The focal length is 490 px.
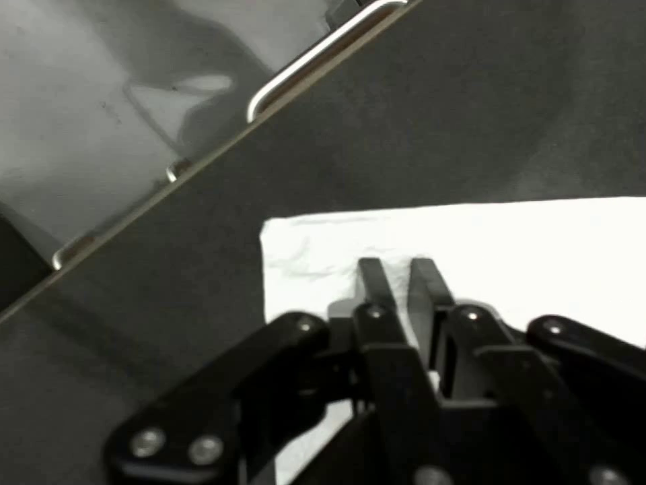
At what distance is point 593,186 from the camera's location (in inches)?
6.94

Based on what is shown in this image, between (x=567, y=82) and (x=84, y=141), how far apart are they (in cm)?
95.1

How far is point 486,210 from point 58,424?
165mm

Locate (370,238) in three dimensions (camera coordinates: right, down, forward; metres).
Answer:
(0.016, -0.001, 0.167)

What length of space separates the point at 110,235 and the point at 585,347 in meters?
0.138

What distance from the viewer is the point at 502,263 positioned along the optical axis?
175 mm

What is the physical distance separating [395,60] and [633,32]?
0.265 ft

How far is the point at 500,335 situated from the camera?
0.118m

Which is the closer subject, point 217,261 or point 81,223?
point 217,261

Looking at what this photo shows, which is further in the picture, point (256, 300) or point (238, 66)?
point (238, 66)

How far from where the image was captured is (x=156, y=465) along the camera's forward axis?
0.078 meters

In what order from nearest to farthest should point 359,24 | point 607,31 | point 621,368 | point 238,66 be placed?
point 621,368 → point 607,31 → point 359,24 → point 238,66

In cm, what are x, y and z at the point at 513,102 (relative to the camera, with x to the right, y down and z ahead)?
(6.3, -4.6, 16.4)

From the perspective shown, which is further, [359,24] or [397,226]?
[359,24]

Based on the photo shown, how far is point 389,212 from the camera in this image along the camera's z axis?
166 mm

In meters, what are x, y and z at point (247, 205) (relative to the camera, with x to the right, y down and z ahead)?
(-0.025, -0.012, 0.160)

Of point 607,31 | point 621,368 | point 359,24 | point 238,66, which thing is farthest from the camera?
point 238,66

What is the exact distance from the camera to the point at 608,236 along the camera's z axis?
0.178 meters

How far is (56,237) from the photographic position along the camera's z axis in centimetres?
97.8

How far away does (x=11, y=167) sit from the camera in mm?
927

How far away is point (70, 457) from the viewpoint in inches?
6.80

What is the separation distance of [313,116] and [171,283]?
7.2 cm

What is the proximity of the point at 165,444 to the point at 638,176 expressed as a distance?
17.8cm
